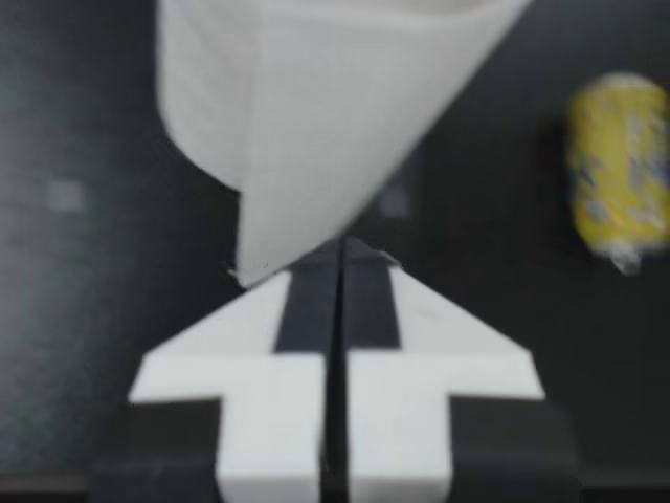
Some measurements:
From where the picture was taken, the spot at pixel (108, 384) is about 40 centimeters away.
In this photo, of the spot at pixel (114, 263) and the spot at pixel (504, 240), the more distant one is the spot at pixel (504, 240).
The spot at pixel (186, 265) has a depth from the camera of 42 centimeters.
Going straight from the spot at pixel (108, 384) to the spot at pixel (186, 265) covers 9 centimeters.
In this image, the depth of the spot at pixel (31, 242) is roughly 40 centimeters.
